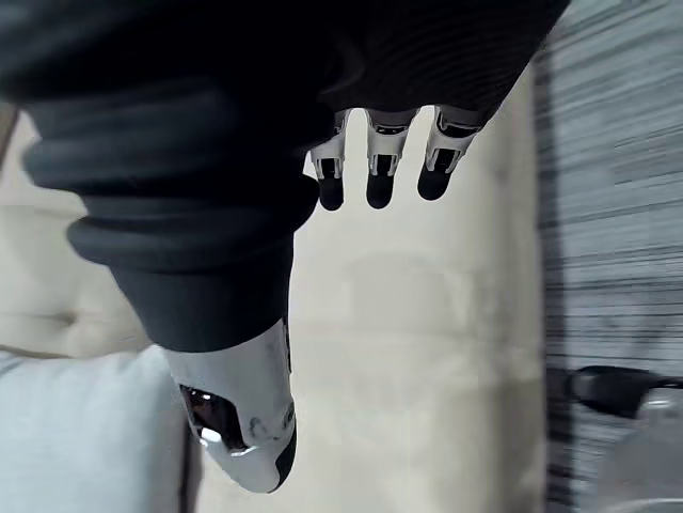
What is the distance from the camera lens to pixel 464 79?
0.075 m

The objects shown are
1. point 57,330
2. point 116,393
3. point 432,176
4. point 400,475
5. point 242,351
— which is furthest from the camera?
point 57,330

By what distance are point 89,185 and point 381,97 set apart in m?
0.061

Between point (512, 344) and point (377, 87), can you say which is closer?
point (377, 87)

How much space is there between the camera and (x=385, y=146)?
0.516ft

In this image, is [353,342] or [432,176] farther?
[353,342]

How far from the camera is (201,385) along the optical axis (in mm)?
63

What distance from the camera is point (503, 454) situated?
0.252 m

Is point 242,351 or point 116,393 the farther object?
point 116,393

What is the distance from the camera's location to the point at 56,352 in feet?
1.765

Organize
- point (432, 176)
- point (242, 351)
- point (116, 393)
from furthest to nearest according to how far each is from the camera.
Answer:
point (116, 393), point (432, 176), point (242, 351)

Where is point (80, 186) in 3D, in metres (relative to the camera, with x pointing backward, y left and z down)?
(-0.053, 0.041, -0.013)

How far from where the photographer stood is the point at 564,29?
62.6 centimetres

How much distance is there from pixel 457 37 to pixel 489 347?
0.842ft

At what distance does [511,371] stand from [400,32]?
29.8 centimetres

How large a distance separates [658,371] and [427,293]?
43.6 centimetres

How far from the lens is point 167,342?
6.1cm

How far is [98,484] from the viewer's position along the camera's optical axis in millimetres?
357

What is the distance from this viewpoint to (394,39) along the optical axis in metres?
0.060

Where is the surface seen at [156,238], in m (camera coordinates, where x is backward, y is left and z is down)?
(-0.051, 0.028, -0.005)

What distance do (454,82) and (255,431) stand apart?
0.089m

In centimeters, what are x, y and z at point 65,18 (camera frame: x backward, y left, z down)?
(-3.8, 3.2, -3.0)

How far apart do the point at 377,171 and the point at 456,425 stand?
0.187m
